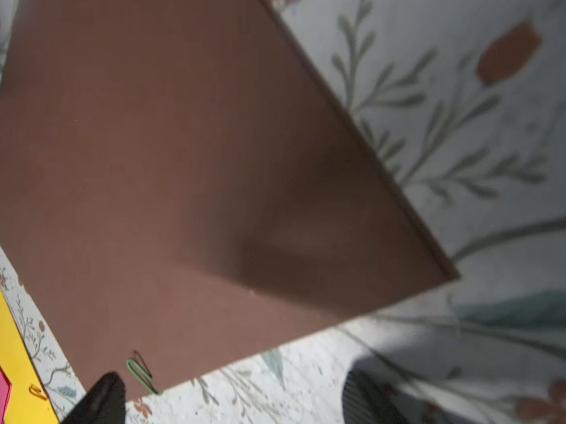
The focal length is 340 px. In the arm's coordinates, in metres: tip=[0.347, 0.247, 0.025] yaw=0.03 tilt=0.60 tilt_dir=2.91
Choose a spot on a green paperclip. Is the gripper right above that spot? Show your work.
Green paperclip: pixel (134, 366)
Going straight down, the gripper lands at: (271, 353)
Error right in the picture ≈ -0.073 m
Error up in the picture ≈ -0.043 m
Picture right, in the arm's axes = (cos(yaw), sin(yaw)) = (cos(0.03), sin(0.03)) = (1.000, 0.030)
Picture up, in the arm's axes = (-sin(yaw), cos(yaw)) = (-0.030, 1.000)
Move = error right × picture right + error up × picture up = -0.073 × (1.000, 0.030) + (-0.043) × (-0.030, 1.000) = (-0.072, -0.045) m
Goal = tip + move = (0.347, 0.247) + (-0.072, -0.045) = (0.275, 0.202) m
Distance to move = √((-0.072)² + (-0.045)²) = 0.085 m
Lined up (within 0.02 m)? 0.085 ≥ 0.02, so no
